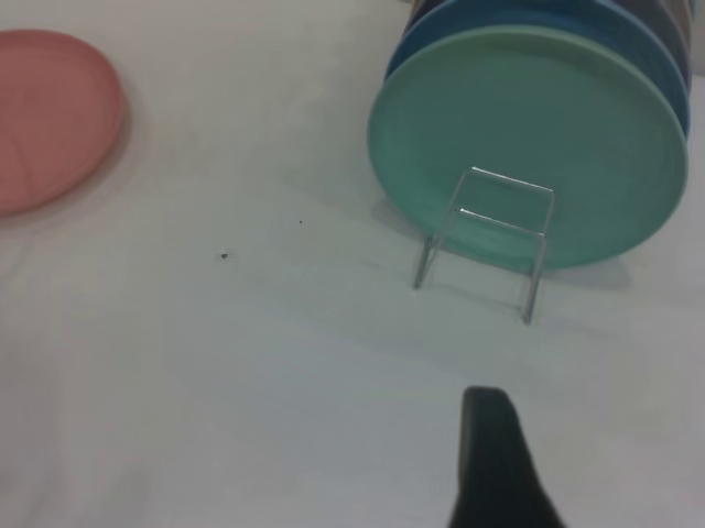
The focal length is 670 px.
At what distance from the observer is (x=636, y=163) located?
16.01 inches

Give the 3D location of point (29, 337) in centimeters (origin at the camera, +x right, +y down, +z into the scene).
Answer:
(-22.9, 4.9, 48.9)

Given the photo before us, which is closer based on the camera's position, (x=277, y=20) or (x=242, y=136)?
(x=242, y=136)

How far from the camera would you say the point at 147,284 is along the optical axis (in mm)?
512

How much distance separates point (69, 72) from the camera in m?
0.615

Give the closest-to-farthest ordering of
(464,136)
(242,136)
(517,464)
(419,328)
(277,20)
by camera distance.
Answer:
(517,464)
(464,136)
(419,328)
(242,136)
(277,20)

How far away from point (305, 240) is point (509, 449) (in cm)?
43.9

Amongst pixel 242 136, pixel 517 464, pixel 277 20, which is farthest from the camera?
pixel 277 20

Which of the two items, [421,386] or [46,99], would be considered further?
[46,99]

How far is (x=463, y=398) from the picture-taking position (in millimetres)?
464

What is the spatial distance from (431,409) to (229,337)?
0.154m

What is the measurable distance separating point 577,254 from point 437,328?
0.371ft

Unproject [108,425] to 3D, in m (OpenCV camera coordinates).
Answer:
(-0.161, 0.105, 0.456)

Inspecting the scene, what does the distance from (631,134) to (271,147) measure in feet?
0.986

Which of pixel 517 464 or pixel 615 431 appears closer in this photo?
pixel 517 464

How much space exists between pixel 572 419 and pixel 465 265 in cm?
13.7

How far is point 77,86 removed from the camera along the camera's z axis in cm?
60.6

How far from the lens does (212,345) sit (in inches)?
19.14

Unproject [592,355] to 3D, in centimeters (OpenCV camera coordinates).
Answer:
(17.6, 6.2, 48.5)

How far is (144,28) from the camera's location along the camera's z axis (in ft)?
2.157

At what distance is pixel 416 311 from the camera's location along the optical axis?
50.1 cm

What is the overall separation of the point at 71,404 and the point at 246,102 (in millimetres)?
300

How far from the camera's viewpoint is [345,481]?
0.438 m
